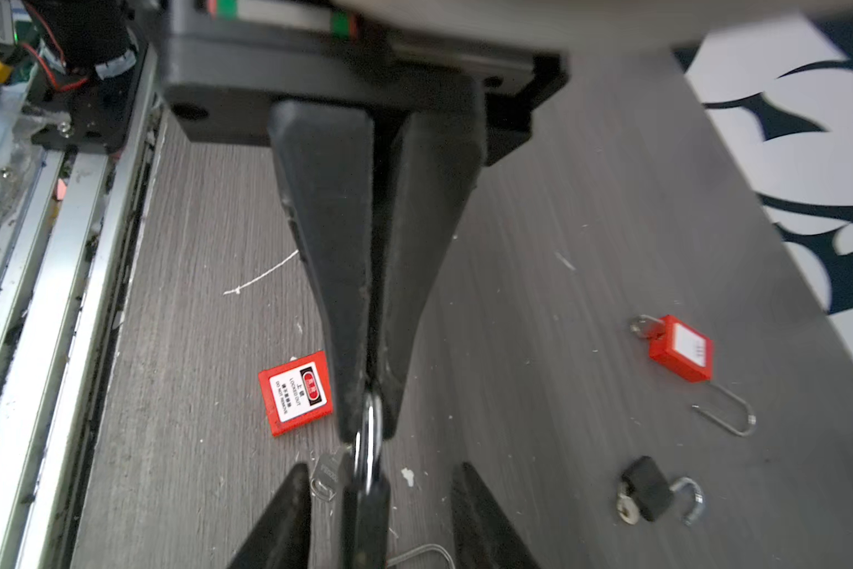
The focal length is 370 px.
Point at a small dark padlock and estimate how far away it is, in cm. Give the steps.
Location: (646, 487)
Endpoints: (619, 512), (663, 475)
Apparent size = √((663 - 619)² + (512 - 475)²) = 57 px
Actual size ≈ 4.5 cm
Distance = focal length · actual size / apparent size = 370 · 4.5 / 57 = 29.2 cm
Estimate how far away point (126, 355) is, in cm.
24.7
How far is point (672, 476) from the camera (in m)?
0.299
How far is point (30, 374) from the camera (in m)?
0.229
